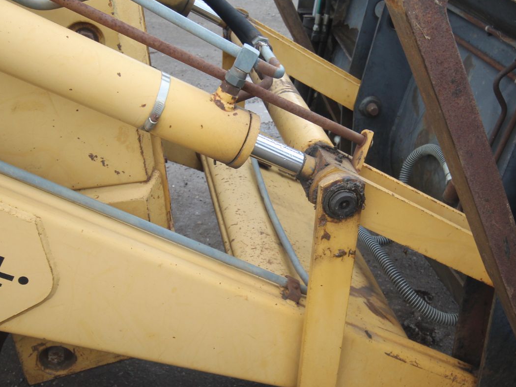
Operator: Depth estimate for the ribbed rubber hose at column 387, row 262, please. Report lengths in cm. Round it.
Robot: Roughly 268 centimetres
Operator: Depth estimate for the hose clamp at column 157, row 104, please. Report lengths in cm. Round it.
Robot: Roughly 153 centimetres
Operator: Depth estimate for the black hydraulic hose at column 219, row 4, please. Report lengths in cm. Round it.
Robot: Roughly 232 centimetres
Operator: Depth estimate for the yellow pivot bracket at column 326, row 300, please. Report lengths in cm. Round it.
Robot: Roughly 173 centimetres
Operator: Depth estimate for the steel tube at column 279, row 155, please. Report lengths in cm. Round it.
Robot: Roughly 165 centimetres
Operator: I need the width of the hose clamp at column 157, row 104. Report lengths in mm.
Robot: Roughly 21 millimetres
